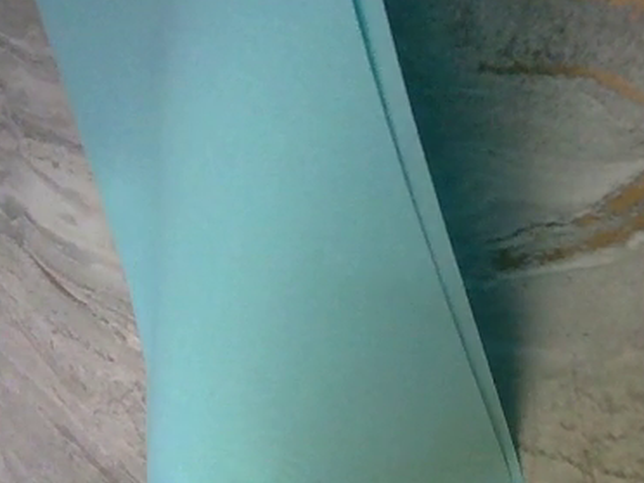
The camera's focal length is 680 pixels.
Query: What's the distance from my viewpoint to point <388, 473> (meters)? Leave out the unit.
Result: 0.098
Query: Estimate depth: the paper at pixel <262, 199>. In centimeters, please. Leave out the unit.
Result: 9.9
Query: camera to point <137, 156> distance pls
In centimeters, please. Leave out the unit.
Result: 12.4
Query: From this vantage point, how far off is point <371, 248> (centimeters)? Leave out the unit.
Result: 8.9
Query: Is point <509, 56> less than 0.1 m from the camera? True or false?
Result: true
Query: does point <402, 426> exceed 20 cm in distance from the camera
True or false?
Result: false
